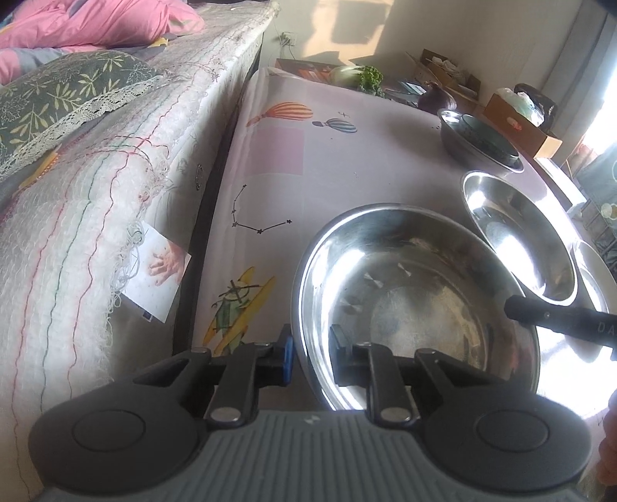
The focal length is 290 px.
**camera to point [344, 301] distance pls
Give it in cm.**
17.9

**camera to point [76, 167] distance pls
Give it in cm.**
12.5

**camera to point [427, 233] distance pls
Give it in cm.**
20.1

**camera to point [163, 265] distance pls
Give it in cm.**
18.7

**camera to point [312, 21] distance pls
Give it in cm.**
130.1

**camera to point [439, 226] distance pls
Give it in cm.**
19.7

